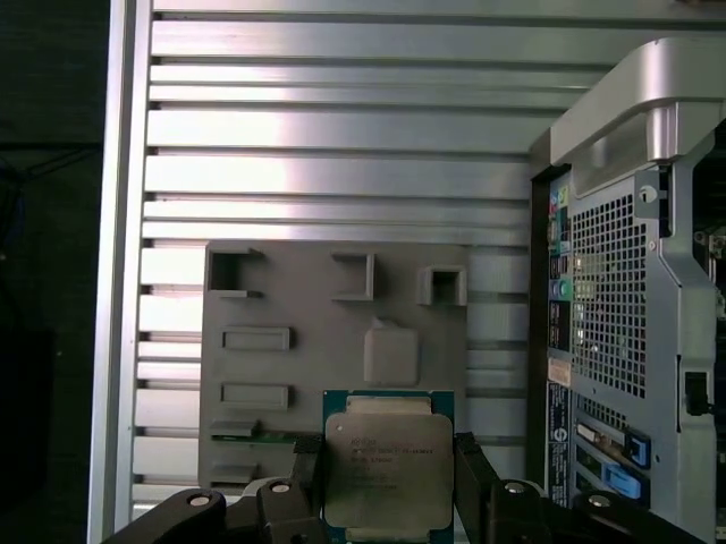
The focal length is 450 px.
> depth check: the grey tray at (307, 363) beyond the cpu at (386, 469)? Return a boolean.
true
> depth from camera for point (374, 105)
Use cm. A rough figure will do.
I'd say 39 cm.
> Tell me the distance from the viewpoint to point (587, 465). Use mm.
326 mm, roughly.
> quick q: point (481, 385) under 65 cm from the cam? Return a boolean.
true
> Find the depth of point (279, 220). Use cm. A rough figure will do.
38 cm or so.
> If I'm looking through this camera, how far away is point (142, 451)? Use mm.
Maybe 377 mm.
